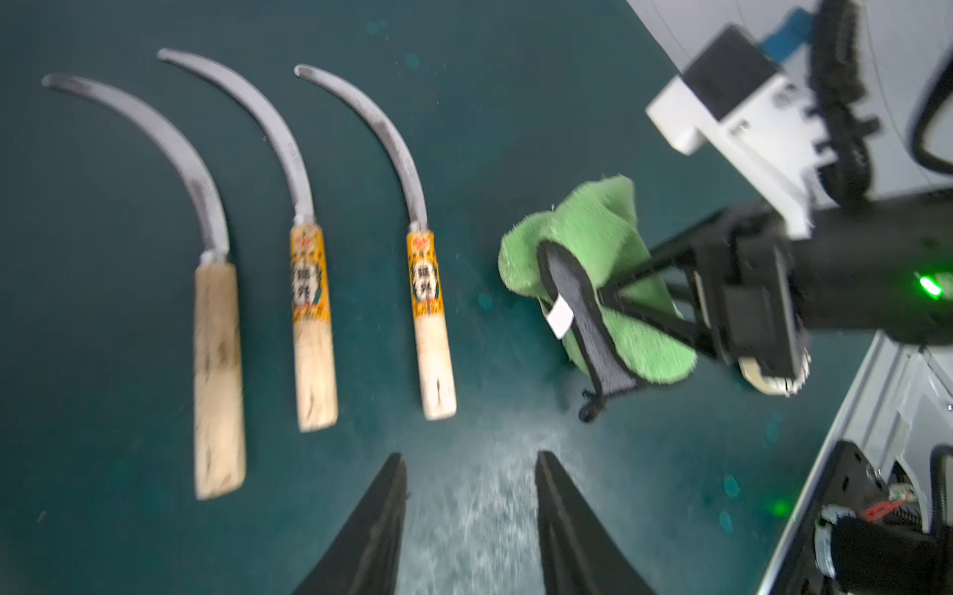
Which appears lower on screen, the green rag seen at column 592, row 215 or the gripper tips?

The gripper tips

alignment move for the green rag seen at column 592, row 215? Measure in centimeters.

Right by 7.4 centimeters, then up by 3.4 centimeters

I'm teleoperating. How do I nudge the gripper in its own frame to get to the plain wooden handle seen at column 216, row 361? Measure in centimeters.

Left by 15.2 centimeters, then down by 3.7 centimeters, then forward by 9.6 centimeters

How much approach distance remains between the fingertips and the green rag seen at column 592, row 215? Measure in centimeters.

13.8 centimeters

